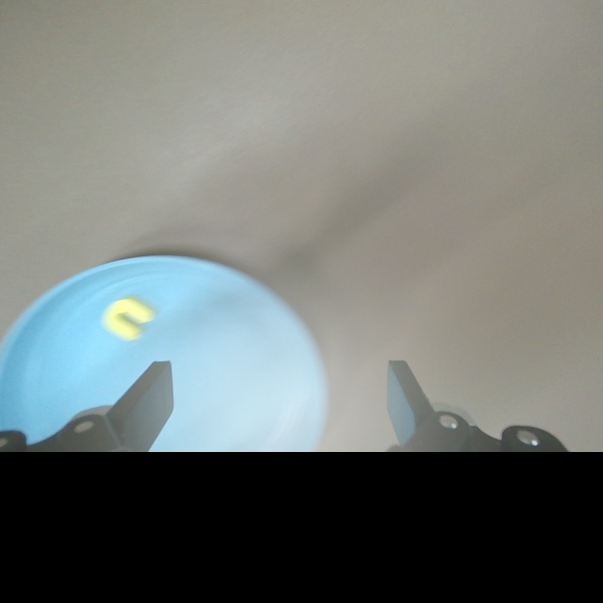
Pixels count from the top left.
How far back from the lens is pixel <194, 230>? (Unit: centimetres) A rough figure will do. ~23 centimeters
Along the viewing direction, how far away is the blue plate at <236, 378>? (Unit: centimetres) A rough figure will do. ~25 centimeters
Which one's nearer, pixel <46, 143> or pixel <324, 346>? pixel <46, 143>
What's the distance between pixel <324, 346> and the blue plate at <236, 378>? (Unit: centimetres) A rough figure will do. ~6 centimeters
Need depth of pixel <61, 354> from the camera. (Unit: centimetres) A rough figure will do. ~23 centimeters
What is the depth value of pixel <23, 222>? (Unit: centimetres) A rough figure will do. ~22 centimeters
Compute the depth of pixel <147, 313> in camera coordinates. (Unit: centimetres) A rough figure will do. ~23 centimeters
